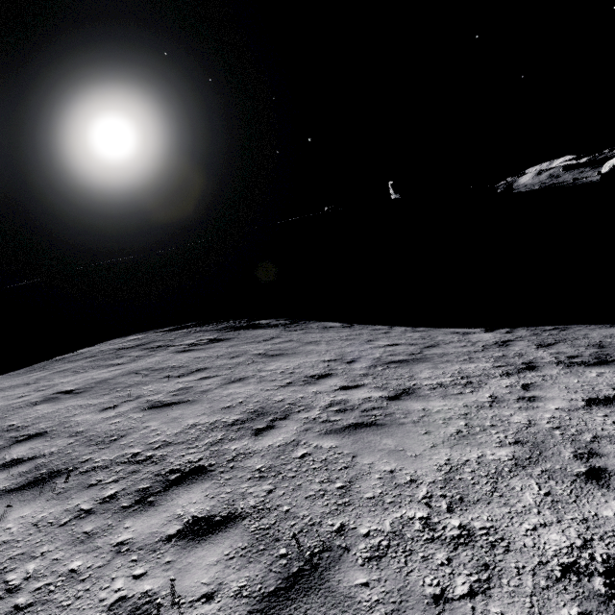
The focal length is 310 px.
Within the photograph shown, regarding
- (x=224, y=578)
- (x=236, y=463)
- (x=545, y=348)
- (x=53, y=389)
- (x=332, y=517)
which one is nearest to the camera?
(x=224, y=578)

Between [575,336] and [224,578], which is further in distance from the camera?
[575,336]

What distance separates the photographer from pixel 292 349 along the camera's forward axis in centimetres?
1092

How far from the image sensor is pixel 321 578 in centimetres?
239

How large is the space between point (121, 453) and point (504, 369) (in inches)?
303

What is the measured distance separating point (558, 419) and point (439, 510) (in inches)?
111

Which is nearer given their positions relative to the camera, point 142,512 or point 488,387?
point 142,512

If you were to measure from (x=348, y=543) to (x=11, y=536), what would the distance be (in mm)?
3524

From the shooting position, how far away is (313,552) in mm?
2639

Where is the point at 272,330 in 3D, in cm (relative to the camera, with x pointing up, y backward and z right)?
(-109, -1479, -169)

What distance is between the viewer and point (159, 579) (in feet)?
8.31

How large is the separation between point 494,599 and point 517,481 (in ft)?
4.86

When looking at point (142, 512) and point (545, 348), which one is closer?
point (142, 512)

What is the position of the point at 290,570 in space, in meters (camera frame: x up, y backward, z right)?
(-2.13, -2.49, -0.14)

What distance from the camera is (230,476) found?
12.6 ft

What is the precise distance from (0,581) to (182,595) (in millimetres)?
1733

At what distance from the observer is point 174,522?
3.16 metres

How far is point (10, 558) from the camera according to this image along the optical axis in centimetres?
292

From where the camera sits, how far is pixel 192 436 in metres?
5.04

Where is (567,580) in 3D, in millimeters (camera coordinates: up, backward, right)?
(-1907, -2145, 1813)

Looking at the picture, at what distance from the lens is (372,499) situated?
3.19 meters

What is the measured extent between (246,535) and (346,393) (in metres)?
3.77

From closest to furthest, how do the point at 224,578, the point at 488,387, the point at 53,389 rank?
the point at 224,578 < the point at 488,387 < the point at 53,389
